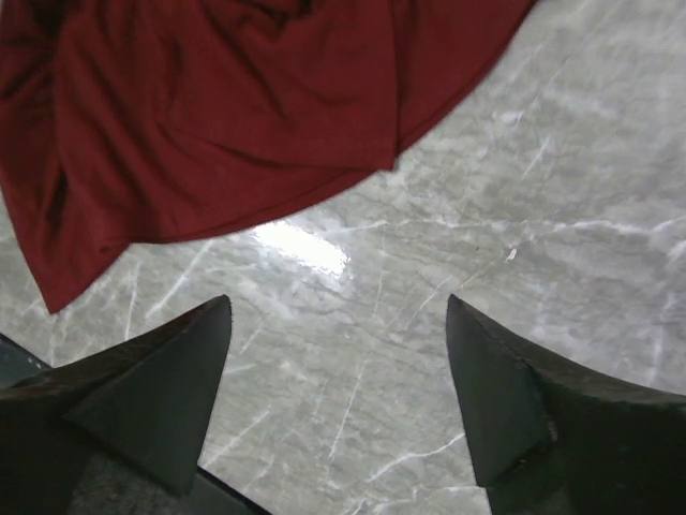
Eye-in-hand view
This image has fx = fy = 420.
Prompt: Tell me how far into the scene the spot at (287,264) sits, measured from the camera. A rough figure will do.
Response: ~31 centimetres

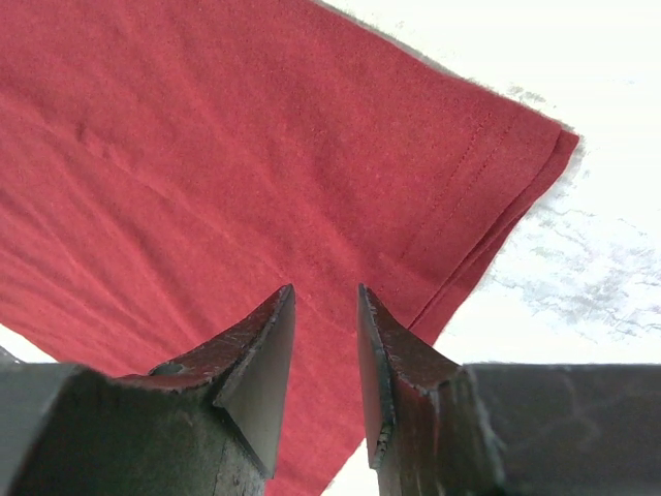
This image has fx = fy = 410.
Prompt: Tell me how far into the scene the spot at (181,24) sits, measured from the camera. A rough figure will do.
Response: ~16 centimetres

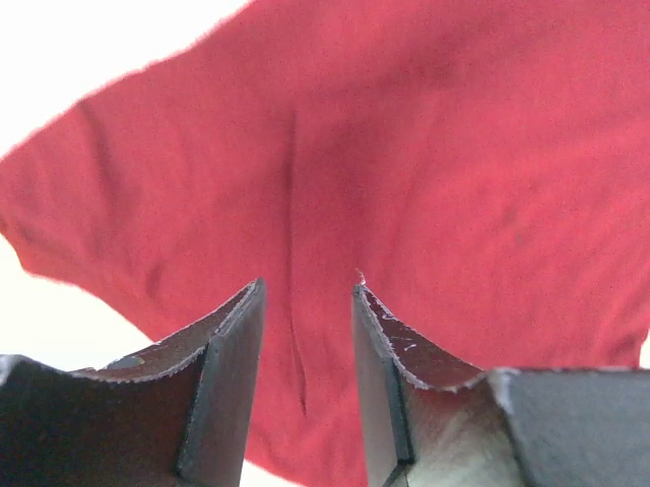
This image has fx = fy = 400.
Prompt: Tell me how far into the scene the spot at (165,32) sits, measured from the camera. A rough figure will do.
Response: ~21 centimetres

